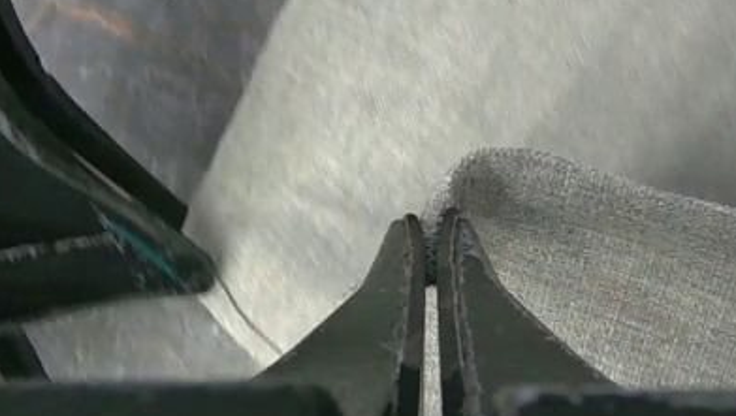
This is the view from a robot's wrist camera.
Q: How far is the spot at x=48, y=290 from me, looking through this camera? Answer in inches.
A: 10.0 in from the camera.
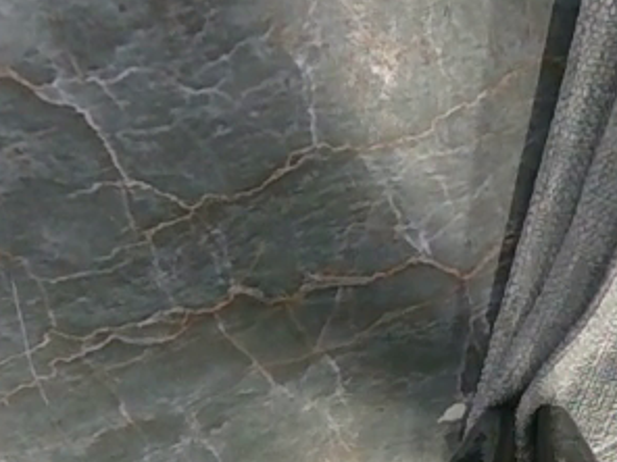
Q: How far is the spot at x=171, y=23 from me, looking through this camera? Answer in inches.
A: 4.3 in from the camera.
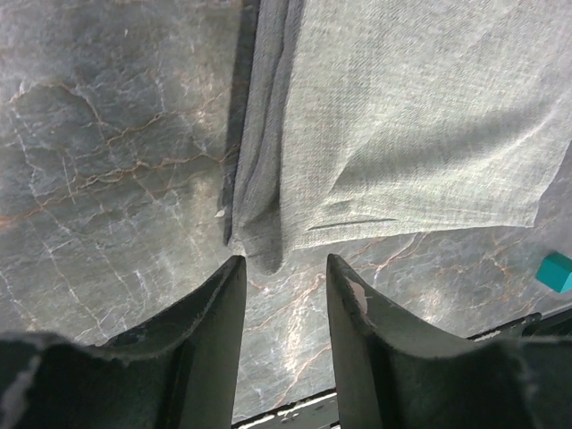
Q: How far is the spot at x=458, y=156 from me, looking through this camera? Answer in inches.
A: 8.7 in from the camera.
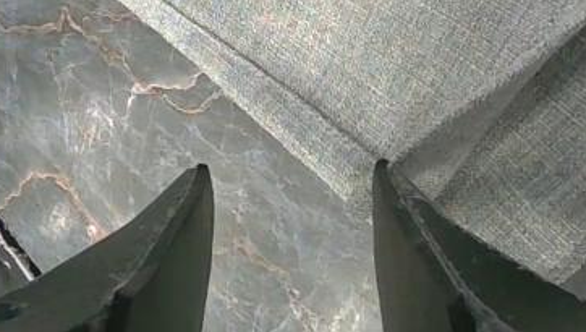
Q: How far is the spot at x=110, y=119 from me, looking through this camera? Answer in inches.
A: 9.9 in from the camera.
